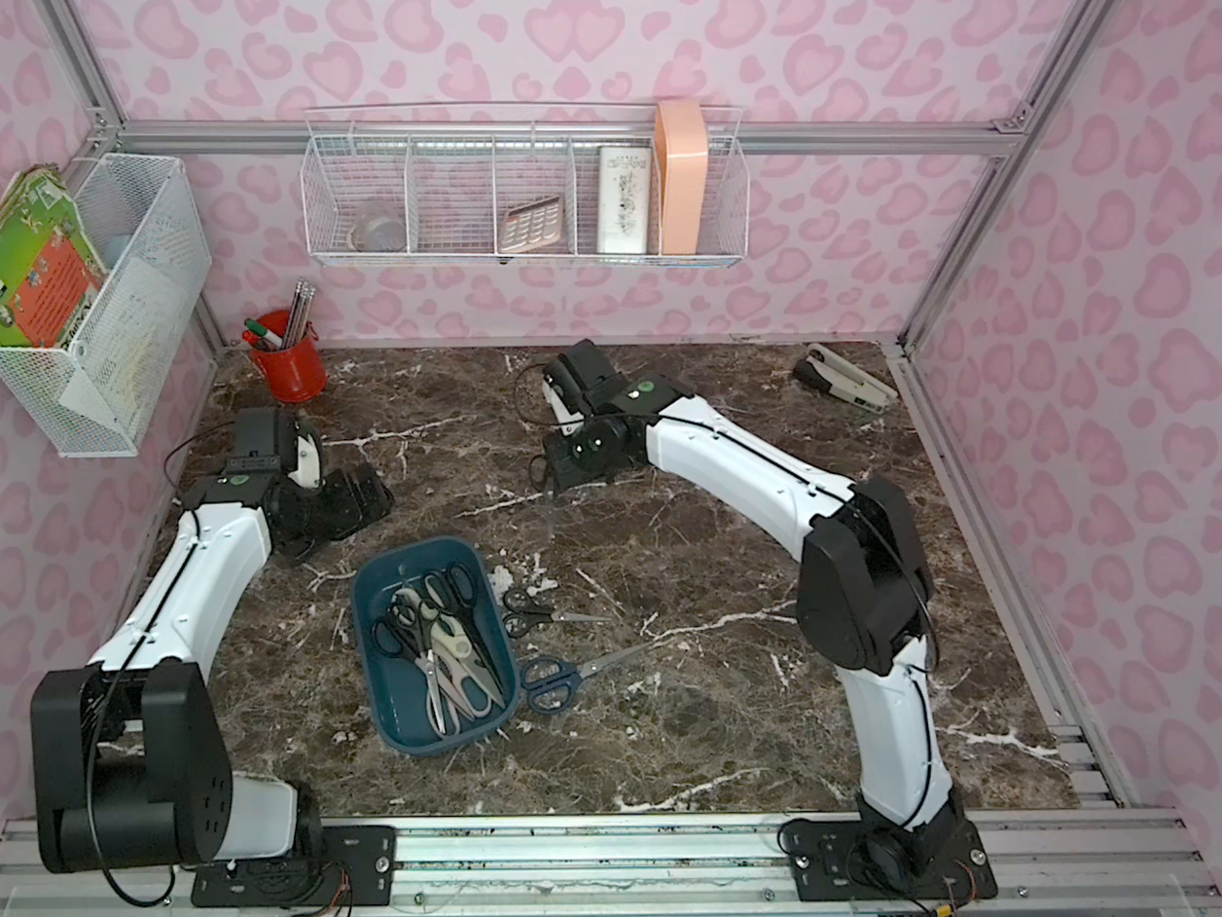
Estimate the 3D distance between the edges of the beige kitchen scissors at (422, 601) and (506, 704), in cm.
15.9
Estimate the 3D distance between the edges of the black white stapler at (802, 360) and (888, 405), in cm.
14.5
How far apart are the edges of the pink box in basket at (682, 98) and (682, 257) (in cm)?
18.7
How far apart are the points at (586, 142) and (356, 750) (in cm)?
80.4
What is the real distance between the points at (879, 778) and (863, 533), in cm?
22.8
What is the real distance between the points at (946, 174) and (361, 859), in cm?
114.3
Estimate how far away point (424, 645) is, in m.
0.88
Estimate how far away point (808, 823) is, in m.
0.77
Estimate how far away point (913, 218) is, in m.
1.10
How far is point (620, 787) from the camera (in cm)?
80.0
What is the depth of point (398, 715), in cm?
84.1
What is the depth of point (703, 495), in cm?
104.3
